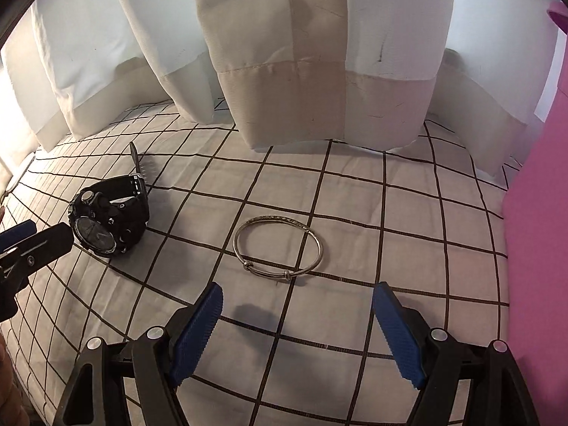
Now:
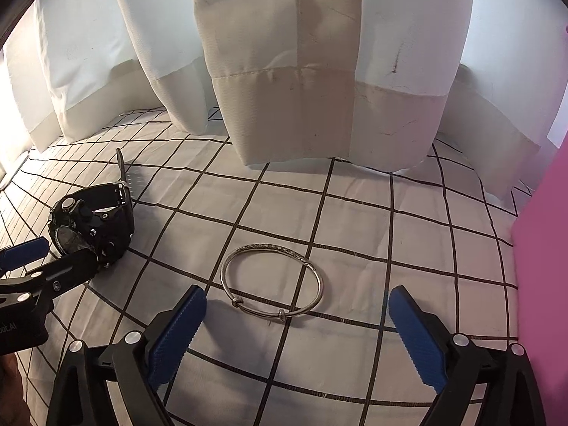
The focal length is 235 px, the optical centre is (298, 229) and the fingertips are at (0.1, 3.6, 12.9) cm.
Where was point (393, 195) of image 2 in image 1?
[385, 172]
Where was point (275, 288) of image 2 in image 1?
[281, 252]
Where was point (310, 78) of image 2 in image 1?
[305, 69]
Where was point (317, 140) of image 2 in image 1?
[315, 124]
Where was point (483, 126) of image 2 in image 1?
[472, 107]
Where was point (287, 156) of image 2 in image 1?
[288, 139]
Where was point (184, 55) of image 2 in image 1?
[188, 52]
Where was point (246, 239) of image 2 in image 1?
[254, 212]
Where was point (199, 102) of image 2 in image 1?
[205, 94]
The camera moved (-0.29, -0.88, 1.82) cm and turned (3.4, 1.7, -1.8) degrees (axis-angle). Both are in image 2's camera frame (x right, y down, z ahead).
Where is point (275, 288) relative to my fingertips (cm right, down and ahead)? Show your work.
Match in image 1: (281, 252)
Lens distortion: too large to triangulate
Depth by eye ≈ 11.8 cm
Right of the camera = (x - centre x) · depth / focal length = (275 - 298) · 11.8 / 235 = -1.2 cm
Down from the camera = (y - centre y) · depth / focal length = (288 - 229) · 11.8 / 235 = 3.0 cm
Offset = (right, down, depth) - fingertips = (-1.2, 3.0, 11.8) - (0.1, 3.6, 12.9) = (-1.3, -0.6, -1.1) cm
Between the fingers? yes
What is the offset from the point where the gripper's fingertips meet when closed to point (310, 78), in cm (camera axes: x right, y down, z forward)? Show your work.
Match in image 1: (305, 69)
Lens distortion: too large to triangulate
Depth by eye ≈ 11.7 cm
Right of the camera ≈ 0.7 cm
Down from the camera ≈ -8.9 cm
Offset = (right, down, depth) - fingertips = (0.7, -8.9, 11.7) - (0.1, 3.6, 12.9) = (0.6, -12.5, -1.2) cm
Between the fingers? no
